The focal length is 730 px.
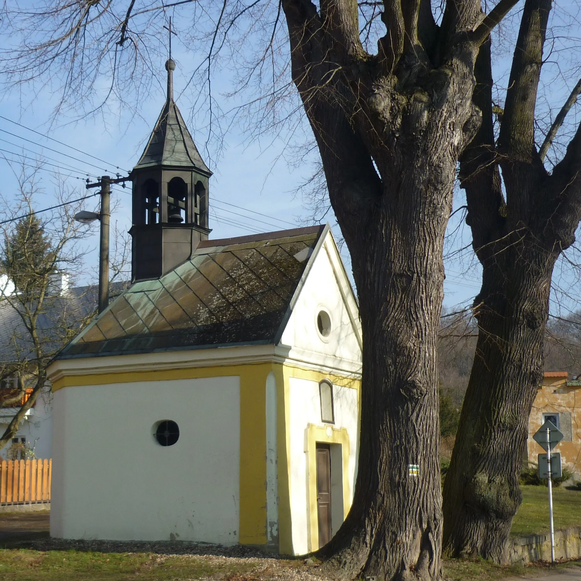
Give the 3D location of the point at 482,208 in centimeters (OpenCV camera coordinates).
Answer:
(288, -123, 1091)

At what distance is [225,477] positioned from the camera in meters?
11.0

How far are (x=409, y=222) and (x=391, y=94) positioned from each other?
4.88ft

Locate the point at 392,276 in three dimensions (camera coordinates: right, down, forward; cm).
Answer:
(118, -16, 843)

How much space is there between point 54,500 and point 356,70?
28.8 ft

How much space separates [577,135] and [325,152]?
3641mm

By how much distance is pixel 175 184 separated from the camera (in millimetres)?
15062

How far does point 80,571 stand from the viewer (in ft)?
29.9

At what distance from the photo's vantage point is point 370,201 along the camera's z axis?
880cm

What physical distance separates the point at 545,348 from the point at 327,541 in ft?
18.2

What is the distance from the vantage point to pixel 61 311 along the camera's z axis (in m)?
23.6

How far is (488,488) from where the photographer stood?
9.77 m

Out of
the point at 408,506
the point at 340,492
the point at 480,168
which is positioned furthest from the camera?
the point at 340,492

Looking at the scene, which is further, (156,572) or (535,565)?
(535,565)

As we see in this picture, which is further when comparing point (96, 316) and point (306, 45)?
point (96, 316)

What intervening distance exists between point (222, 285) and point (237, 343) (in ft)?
6.90

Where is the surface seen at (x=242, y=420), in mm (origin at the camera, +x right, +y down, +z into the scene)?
(-734, 1979, 11070)

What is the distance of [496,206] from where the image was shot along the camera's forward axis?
10906 millimetres

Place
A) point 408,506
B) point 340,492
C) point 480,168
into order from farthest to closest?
point 340,492
point 480,168
point 408,506

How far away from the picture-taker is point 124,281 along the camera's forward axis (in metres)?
23.2

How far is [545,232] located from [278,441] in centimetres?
486

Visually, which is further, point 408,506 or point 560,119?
point 560,119

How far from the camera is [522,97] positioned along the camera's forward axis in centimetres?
1064
